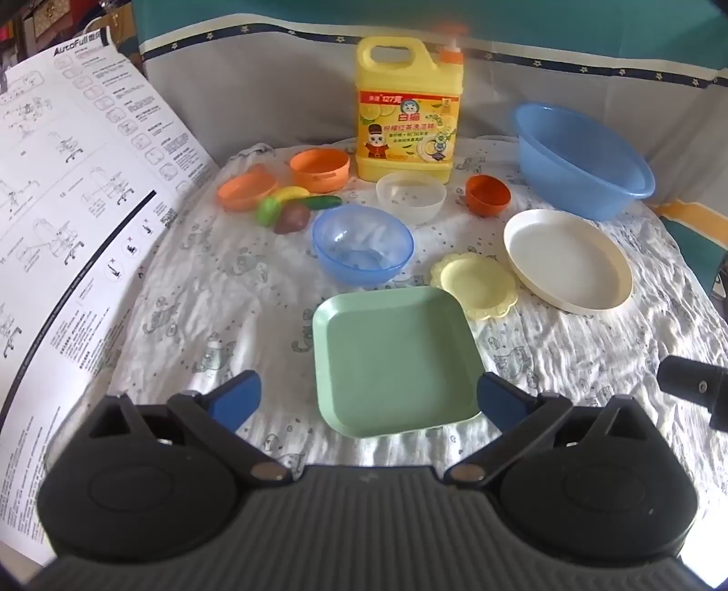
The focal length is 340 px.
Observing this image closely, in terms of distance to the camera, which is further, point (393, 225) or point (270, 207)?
point (270, 207)

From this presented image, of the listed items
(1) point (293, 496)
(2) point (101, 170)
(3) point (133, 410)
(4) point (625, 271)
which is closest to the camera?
(1) point (293, 496)

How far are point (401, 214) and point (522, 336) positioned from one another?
0.675 feet

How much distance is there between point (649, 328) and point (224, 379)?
47.7 cm

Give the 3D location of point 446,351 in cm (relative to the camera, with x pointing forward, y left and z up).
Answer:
(30.0, -7.2, -5.5)

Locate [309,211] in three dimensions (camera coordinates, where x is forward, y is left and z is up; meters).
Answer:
(0.439, 0.077, 0.108)

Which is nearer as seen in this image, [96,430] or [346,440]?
[96,430]

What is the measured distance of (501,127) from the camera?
554mm

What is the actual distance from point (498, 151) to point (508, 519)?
2.019 feet

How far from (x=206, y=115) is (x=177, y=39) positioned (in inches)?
7.82

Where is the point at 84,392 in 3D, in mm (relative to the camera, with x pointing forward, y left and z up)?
(282, 335, -119)

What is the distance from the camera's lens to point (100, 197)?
0.38m

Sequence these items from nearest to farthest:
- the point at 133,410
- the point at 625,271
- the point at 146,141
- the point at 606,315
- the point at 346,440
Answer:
the point at 133,410
the point at 346,440
the point at 606,315
the point at 625,271
the point at 146,141

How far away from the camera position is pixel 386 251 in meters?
0.40

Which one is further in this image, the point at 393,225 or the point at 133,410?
the point at 393,225

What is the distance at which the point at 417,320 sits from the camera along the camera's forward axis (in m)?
0.32

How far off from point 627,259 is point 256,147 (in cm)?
64.9

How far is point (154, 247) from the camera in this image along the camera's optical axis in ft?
1.45

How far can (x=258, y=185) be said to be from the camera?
49.1 centimetres

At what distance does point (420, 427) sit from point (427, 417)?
0.01 m

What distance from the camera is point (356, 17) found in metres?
0.47

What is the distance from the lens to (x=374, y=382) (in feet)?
0.92

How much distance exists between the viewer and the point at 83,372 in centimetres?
29.1
